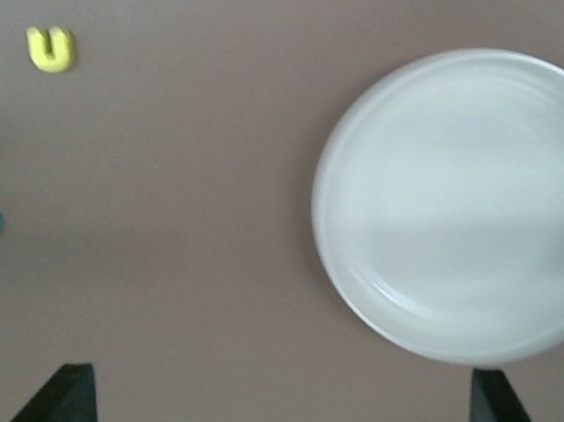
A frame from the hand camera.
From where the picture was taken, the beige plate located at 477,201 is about 40.2 cm away.
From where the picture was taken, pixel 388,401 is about 45.8 cm away.
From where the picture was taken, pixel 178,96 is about 40.3 cm away.
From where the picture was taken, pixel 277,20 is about 38.2 cm away.
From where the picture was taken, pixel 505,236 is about 40.8 cm away.
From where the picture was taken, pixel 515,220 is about 40.4 cm away.
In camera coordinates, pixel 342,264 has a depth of 41.1 cm.
